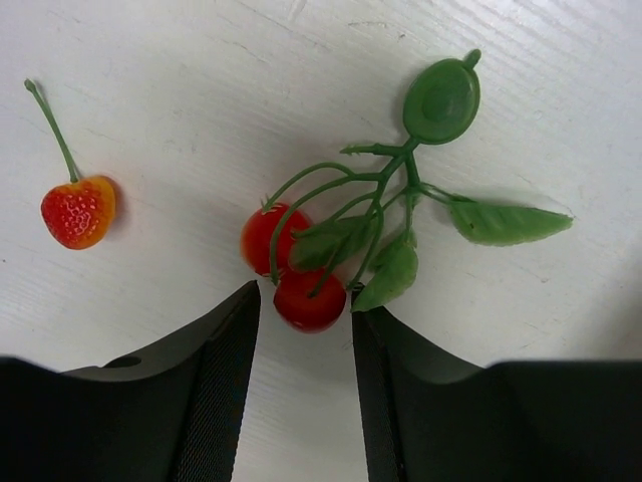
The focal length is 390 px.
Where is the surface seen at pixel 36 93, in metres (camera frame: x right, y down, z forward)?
(-0.093, -0.050, 0.127)

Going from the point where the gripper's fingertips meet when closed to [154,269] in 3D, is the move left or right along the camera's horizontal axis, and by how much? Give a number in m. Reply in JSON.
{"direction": "left", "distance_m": 0.061}

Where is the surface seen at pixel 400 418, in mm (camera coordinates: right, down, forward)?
(12, 26, 58)

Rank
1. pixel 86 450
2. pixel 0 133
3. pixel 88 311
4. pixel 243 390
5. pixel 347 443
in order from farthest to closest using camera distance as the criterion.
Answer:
pixel 347 443 → pixel 88 311 → pixel 0 133 → pixel 243 390 → pixel 86 450

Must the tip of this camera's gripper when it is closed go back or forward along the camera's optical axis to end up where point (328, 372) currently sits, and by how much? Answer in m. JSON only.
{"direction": "forward", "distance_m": 0.023}

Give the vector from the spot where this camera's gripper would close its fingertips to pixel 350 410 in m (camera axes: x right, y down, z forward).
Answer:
(0.020, 0.060, 0.034)

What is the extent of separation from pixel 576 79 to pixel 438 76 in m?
0.038

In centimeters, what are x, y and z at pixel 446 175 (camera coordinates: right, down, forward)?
(4.0, -2.3, 12.6)

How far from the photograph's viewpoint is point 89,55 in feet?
0.397

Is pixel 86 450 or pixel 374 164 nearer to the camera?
pixel 86 450

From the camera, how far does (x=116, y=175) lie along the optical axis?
139mm

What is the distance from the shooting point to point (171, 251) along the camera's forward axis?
0.152 metres

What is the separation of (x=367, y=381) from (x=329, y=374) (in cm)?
8.3

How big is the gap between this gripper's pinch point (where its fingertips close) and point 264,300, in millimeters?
20

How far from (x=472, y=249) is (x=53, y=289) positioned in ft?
0.573

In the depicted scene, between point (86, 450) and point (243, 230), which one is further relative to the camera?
point (243, 230)

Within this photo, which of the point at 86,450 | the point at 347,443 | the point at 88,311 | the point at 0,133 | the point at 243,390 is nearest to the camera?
the point at 86,450

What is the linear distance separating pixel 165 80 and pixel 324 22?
0.052 metres

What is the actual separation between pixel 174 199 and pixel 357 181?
0.066 metres

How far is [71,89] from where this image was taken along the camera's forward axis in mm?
127

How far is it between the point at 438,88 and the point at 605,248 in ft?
0.262

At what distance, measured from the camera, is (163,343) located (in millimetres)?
89

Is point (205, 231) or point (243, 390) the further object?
point (205, 231)

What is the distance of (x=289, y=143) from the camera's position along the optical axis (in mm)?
127

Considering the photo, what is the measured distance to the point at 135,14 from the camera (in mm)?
114

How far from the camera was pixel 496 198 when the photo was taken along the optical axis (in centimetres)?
12.8

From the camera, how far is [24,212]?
0.152 meters
